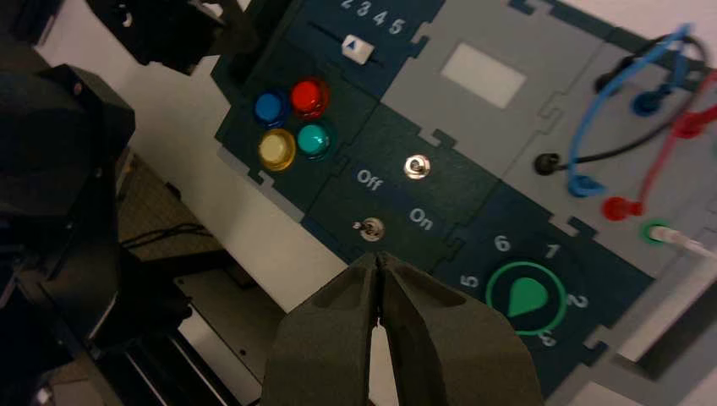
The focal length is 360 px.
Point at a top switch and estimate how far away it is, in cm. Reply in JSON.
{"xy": [357, 50], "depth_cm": 25.1}
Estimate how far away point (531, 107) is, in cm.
22.3
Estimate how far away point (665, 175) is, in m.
0.199
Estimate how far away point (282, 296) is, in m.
0.383
